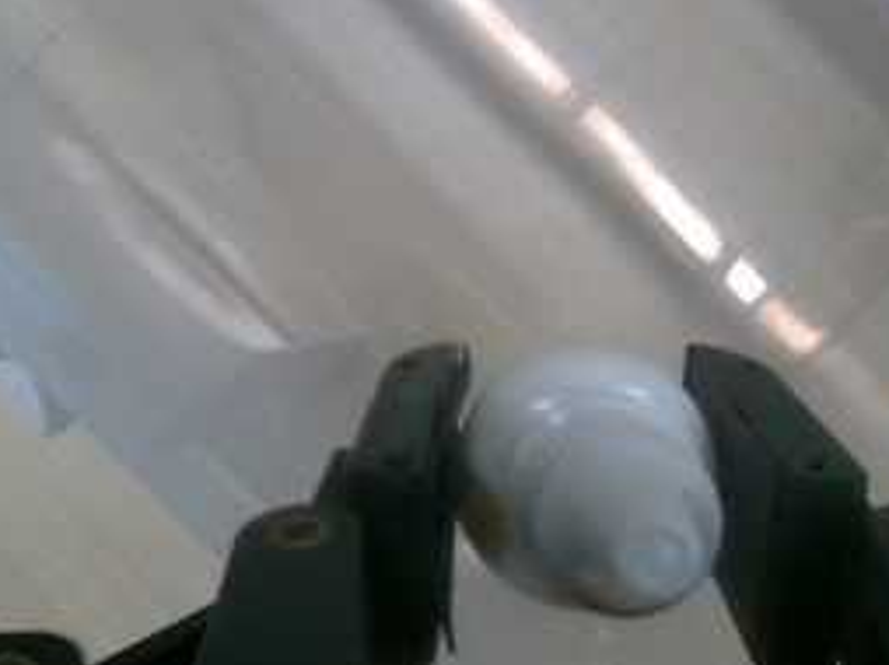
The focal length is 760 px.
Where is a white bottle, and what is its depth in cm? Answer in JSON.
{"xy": [589, 509], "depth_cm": 7.3}
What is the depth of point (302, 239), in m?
0.21
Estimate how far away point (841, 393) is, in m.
0.22
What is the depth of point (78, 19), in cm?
21.1
